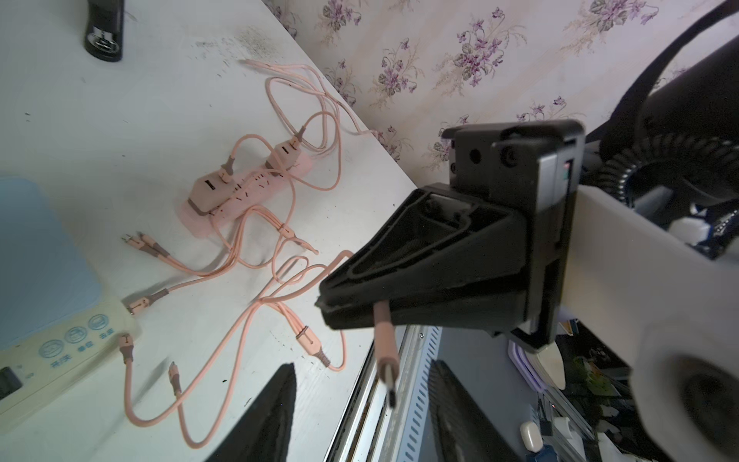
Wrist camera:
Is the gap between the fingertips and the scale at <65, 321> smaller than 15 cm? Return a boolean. false
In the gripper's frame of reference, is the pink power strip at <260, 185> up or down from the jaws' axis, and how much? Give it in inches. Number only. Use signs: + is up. -1.3
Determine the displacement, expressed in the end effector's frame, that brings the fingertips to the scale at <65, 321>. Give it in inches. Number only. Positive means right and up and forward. [-9.8, -2.9, 3.8]
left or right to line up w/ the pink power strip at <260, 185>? left
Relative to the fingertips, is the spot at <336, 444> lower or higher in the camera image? lower
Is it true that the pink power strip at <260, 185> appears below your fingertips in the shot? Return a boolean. false
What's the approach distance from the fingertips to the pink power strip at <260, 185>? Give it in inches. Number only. 12.2
